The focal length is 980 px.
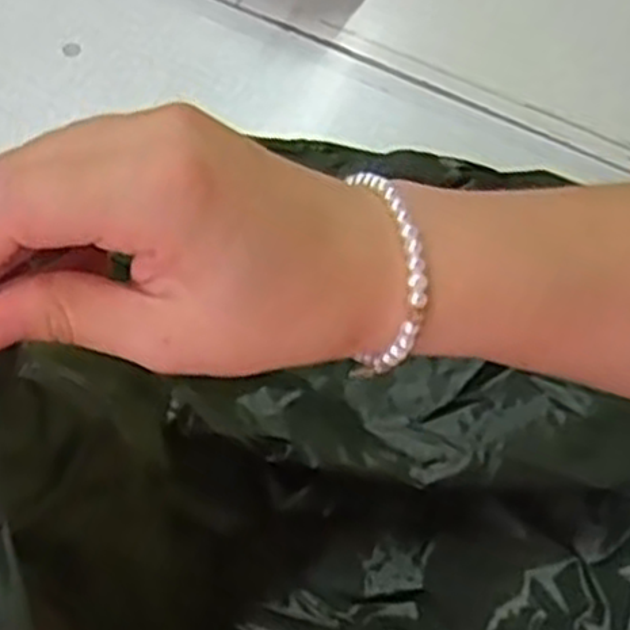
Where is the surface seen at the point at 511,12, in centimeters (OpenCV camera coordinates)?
(15.4, -24.1, 78.8)

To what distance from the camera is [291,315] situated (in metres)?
0.25

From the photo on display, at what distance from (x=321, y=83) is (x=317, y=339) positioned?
518mm

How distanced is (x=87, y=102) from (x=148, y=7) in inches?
4.63

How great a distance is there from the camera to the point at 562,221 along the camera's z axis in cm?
29.8

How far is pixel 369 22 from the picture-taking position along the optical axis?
30.59 inches

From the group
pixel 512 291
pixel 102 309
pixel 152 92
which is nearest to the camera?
pixel 102 309

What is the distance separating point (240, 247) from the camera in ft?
0.78

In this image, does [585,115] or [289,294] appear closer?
[289,294]

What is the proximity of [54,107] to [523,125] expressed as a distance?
347mm

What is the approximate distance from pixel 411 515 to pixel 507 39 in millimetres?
397

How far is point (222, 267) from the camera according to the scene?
238mm

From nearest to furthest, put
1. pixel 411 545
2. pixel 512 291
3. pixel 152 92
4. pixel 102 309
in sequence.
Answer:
pixel 102 309 → pixel 512 291 → pixel 411 545 → pixel 152 92

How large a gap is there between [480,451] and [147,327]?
33.2 centimetres

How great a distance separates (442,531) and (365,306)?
0.34m

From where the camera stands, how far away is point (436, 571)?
56.1cm

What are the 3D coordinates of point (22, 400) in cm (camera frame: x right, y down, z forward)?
(-8.6, 2.5, 28.1)

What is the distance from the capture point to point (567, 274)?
285 millimetres

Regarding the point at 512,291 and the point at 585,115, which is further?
the point at 585,115

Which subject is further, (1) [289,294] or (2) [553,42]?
(2) [553,42]

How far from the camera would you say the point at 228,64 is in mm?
743

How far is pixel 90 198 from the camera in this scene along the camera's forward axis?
8.75 inches

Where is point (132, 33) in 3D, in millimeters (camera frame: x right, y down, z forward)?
(-143, -221, 746)
